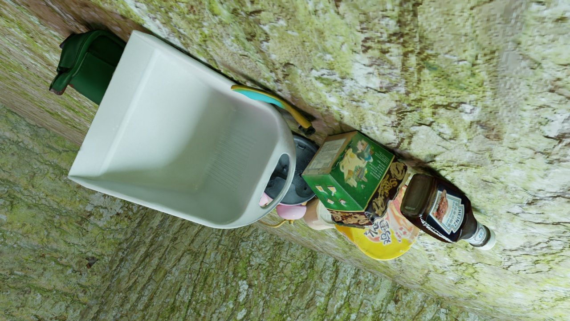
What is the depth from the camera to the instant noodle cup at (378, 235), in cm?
73.5
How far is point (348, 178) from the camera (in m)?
0.550
